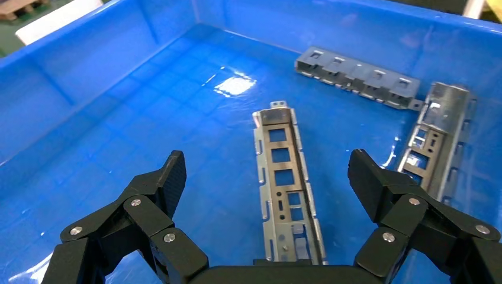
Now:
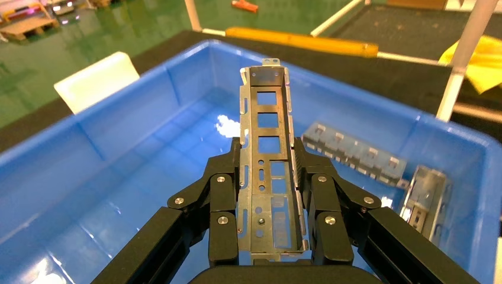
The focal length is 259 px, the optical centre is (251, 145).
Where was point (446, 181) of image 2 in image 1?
[469, 96]
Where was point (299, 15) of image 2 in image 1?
out of view
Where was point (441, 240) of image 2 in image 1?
[464, 158]
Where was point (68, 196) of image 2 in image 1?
[35, 145]
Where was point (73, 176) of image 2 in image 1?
[37, 121]
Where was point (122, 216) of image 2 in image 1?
[94, 161]
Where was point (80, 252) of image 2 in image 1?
[49, 200]
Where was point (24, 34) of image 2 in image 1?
[13, 12]
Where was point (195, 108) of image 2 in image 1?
[175, 46]
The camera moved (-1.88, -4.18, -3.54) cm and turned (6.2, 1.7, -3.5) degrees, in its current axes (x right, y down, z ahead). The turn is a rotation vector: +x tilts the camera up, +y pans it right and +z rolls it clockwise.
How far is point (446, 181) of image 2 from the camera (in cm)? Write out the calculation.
Match in image 1: (469, 96)
Lens distortion: small
Without the rotation = (469, 96) rotated by (-6.2, -1.7, 3.5) degrees = (455, 138)
Disparity in y = 138 - 181 = -43 px
Pixels from centre = 138 - 145 = -7 px
Depth = (focal length * move down - pixels from centre * move ahead) / disparity = (259 * (-4.18) - (-7) * (-3.54)) / (-43) = (-1082.62 - 24.78) / (-43) = -1107.4 / (-43) = 25.8 cm
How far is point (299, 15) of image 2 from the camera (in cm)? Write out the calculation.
Match in image 1: out of view, so can't triangulate
Depth: about 318.7 cm
